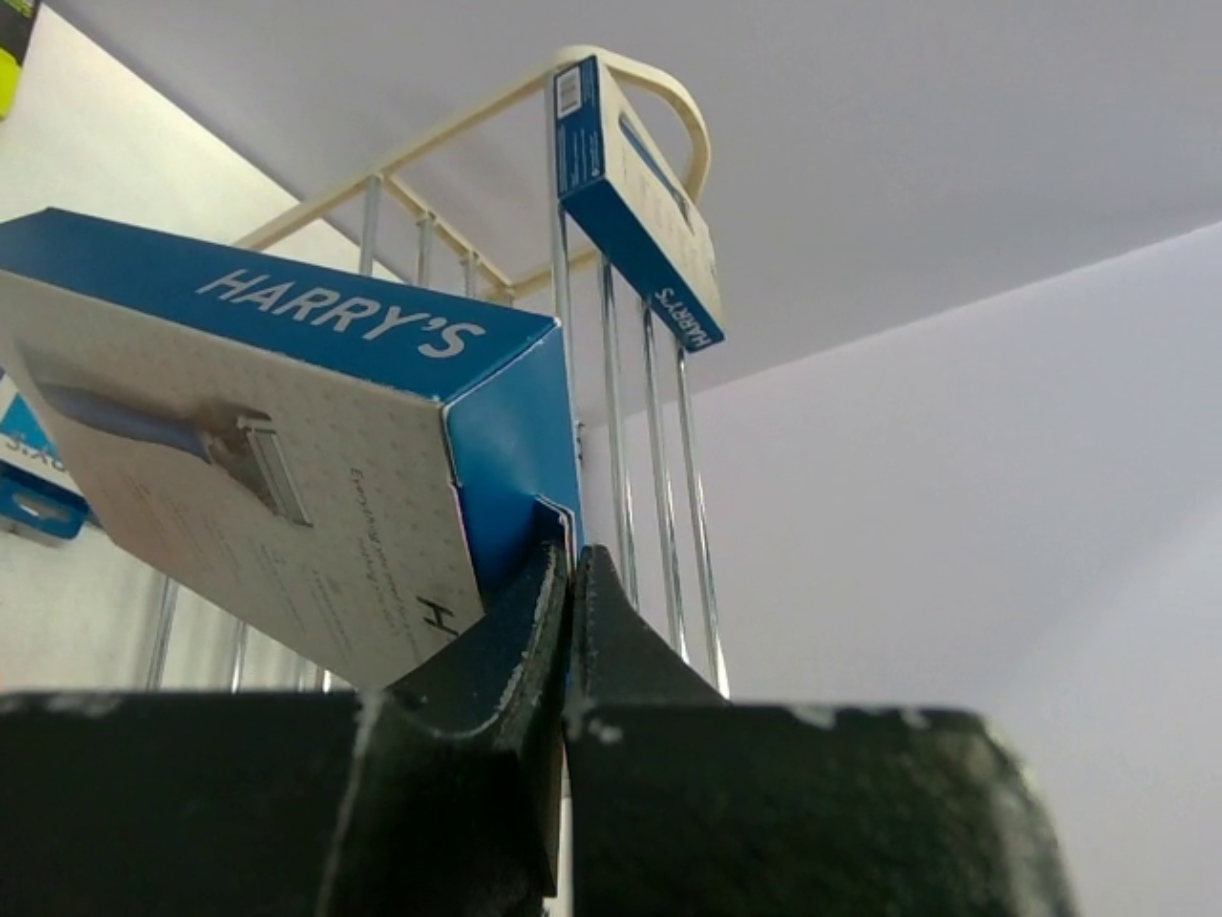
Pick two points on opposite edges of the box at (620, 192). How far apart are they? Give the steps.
Actual size ≈ 21.3 cm
Edge pixels: (552, 86), (717, 343)
Size in pixels = √((717 − 552)² + (343 − 86)²) = 305 px
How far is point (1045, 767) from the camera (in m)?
0.793
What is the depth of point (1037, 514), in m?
0.881
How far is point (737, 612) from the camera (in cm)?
101.7
